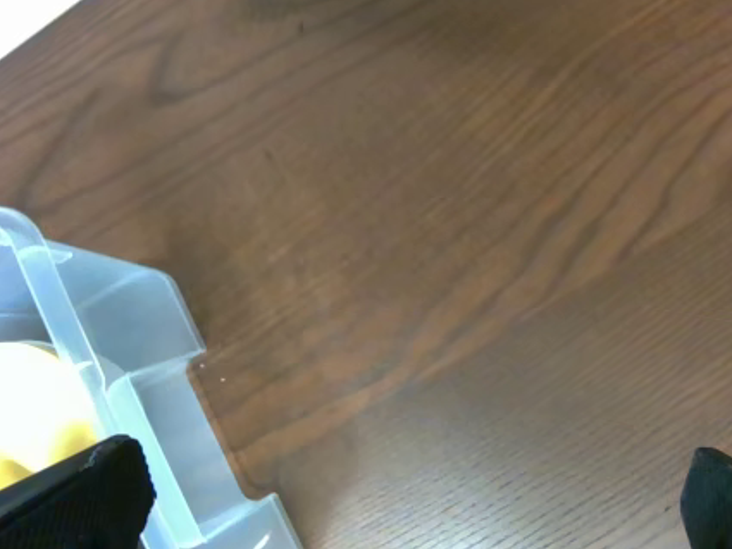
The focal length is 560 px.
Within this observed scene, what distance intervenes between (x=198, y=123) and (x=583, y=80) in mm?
251

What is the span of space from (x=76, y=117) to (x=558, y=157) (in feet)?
1.087

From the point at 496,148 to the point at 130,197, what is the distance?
250mm

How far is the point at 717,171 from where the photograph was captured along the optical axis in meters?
0.310

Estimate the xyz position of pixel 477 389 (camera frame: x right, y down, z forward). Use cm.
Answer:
(6.9, 7.1, 33.6)

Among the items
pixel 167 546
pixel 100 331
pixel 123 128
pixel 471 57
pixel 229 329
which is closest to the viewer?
pixel 167 546

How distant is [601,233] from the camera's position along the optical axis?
12.75 inches

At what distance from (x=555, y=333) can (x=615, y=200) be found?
0.285 feet

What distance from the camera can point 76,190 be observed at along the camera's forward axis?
40.7 centimetres

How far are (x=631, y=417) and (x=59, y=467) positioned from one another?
0.315 meters

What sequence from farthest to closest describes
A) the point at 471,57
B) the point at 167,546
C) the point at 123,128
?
1. the point at 123,128
2. the point at 471,57
3. the point at 167,546

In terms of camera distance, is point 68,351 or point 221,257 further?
point 221,257

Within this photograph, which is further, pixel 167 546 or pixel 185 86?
pixel 185 86

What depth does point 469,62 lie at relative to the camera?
34.7cm

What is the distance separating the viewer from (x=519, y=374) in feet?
1.086

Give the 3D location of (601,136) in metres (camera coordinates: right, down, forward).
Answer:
(0.142, -0.083, 0.326)

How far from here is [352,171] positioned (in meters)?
0.361

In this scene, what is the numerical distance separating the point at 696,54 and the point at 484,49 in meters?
0.125

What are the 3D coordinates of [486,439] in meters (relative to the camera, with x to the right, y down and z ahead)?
(0.074, 0.101, 0.334)

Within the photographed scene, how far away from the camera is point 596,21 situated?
33.0cm

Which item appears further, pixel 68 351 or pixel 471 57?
pixel 471 57

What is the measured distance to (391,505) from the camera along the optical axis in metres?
0.346

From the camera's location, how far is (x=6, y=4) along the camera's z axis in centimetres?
42.2
